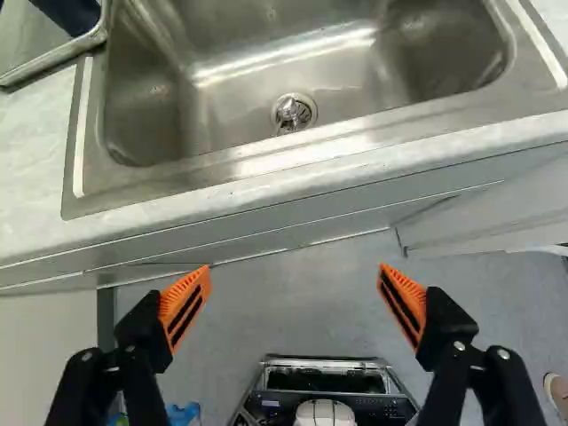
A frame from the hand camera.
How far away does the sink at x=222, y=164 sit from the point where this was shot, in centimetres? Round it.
25

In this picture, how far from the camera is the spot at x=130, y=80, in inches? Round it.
13

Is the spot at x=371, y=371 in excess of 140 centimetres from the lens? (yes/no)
No.

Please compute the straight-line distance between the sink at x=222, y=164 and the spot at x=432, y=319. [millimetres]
243

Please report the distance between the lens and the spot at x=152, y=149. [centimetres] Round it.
37

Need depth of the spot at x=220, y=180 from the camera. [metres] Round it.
0.25

